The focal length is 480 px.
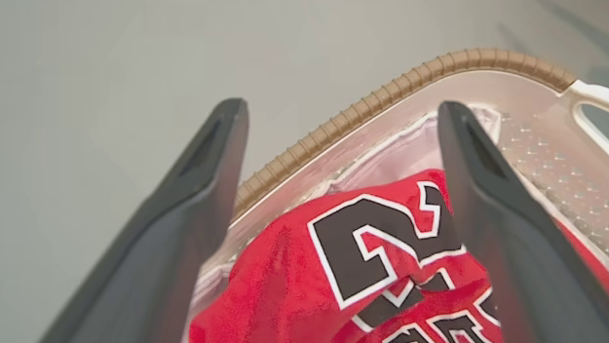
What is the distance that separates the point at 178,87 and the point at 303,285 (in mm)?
271

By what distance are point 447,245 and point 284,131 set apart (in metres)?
0.225

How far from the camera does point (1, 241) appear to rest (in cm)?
40.6

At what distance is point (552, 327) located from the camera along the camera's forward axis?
0.070 metres

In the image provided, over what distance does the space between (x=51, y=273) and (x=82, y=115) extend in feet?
0.454

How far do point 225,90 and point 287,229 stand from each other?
0.224 meters

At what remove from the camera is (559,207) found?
306mm

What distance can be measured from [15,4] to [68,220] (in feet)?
0.793

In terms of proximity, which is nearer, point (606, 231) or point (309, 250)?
point (309, 250)

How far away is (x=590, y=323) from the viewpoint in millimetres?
68

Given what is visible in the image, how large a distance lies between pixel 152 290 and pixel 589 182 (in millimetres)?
284

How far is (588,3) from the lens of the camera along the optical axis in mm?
443

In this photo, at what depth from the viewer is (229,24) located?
1.499ft

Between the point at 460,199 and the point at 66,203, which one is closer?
the point at 460,199

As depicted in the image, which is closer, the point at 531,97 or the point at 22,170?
the point at 531,97

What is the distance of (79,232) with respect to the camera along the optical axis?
40.5 cm

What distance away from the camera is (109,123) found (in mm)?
432

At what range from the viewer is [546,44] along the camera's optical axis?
1.420ft

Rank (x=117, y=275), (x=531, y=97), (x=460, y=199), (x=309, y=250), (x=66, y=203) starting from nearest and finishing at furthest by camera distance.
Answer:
1. (x=117, y=275)
2. (x=460, y=199)
3. (x=309, y=250)
4. (x=531, y=97)
5. (x=66, y=203)

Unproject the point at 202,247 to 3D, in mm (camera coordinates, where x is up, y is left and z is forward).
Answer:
(-14, 19, 90)

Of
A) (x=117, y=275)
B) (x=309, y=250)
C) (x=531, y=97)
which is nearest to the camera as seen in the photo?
(x=117, y=275)

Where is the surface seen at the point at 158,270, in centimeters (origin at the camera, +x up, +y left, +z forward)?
(-1.5, 2.3, 7.7)

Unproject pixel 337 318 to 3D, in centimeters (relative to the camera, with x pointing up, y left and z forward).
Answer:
(-6.7, -1.6, 22.3)
